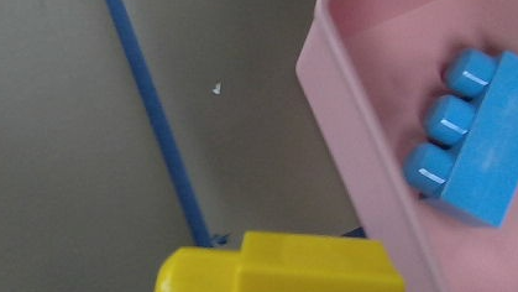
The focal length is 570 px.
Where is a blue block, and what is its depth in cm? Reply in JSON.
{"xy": [485, 130], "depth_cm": 32.6}
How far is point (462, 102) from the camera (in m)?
0.33
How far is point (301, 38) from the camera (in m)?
0.36
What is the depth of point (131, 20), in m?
0.36
